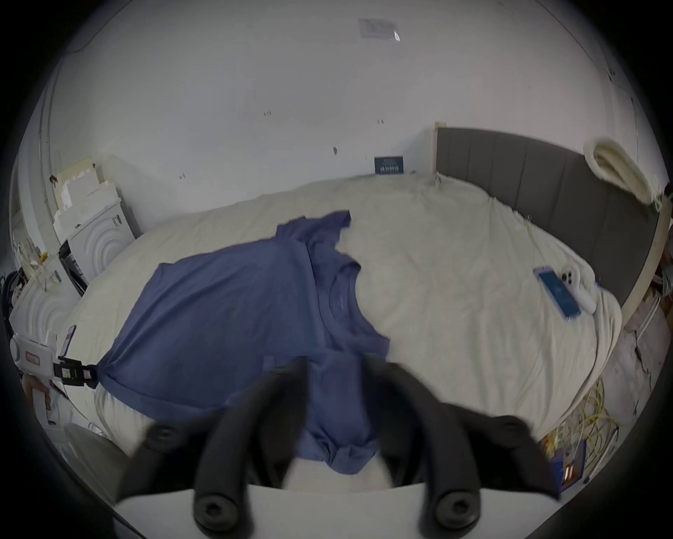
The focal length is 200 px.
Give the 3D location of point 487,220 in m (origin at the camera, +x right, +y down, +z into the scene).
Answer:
(0.449, -0.149, 0.474)

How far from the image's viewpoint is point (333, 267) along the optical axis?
382 mm

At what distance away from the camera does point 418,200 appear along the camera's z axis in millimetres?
639

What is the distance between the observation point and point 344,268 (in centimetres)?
38.1

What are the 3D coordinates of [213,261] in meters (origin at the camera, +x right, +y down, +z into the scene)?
(-0.336, -0.023, 0.477)

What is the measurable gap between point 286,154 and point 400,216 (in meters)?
0.802

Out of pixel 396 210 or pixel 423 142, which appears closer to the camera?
pixel 396 210

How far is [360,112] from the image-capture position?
871mm

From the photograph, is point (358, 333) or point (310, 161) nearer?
point (358, 333)

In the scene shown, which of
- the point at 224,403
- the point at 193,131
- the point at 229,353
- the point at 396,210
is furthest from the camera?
the point at 193,131

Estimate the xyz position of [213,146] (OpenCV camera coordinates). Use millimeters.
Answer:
(-727, -723, 877)

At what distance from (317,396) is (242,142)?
1.227 m

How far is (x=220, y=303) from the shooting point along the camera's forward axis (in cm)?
35.6

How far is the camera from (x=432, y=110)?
854mm

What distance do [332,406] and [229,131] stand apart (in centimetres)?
129.4

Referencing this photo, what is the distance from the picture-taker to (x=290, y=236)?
0.490 metres

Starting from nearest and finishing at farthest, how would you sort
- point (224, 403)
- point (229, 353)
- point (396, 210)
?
point (224, 403) → point (229, 353) → point (396, 210)

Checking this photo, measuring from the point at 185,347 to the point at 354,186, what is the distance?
0.864 meters

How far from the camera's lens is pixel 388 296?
335 millimetres

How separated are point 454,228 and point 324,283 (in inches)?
14.84

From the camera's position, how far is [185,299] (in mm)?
362

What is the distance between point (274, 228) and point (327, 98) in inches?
32.61

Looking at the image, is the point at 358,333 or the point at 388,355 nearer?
the point at 388,355
